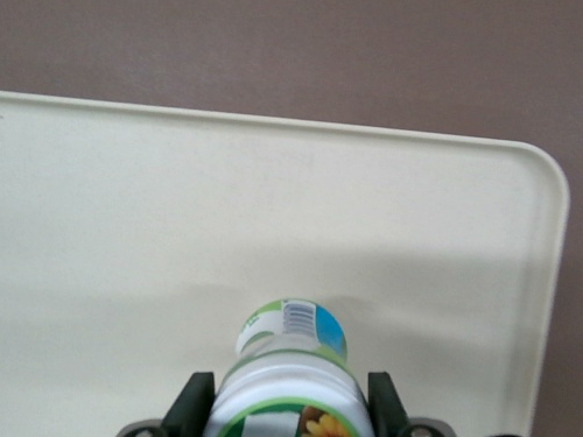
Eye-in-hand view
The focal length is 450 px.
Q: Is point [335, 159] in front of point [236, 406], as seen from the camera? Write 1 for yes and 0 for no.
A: 0
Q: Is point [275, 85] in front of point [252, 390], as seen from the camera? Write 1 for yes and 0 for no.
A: 0
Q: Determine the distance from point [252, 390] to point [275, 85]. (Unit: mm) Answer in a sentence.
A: The distance separating point [252, 390] and point [275, 85] is roughly 184 mm.
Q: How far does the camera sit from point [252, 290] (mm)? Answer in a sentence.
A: Point [252, 290] appears at a camera distance of 273 mm.
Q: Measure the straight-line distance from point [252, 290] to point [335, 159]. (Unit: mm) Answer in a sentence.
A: The distance of point [252, 290] from point [335, 159] is about 93 mm.
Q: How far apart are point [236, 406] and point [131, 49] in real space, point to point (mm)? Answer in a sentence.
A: The distance of point [236, 406] from point [131, 49] is about 218 mm.
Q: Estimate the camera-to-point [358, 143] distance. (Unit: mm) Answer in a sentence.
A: The camera is separated from point [358, 143] by 261 mm.
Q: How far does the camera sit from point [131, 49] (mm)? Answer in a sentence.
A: Looking through the camera, point [131, 49] is about 266 mm away.
